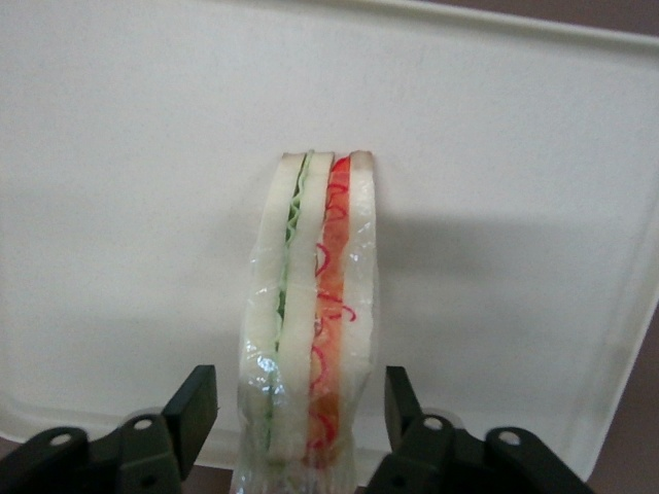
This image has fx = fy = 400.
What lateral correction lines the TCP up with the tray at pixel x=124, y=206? 3.9 inches left.
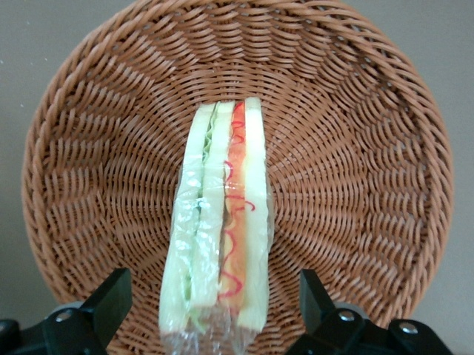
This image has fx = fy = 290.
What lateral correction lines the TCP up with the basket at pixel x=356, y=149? 4.2 inches right.
